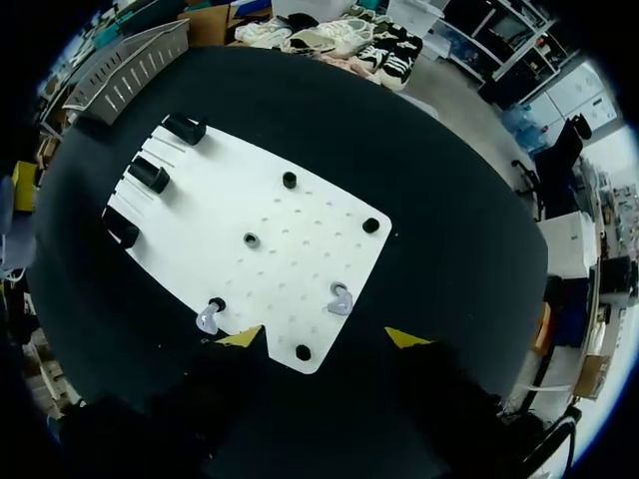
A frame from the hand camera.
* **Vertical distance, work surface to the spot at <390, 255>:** 0.0 cm.
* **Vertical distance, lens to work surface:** 18.1 cm.
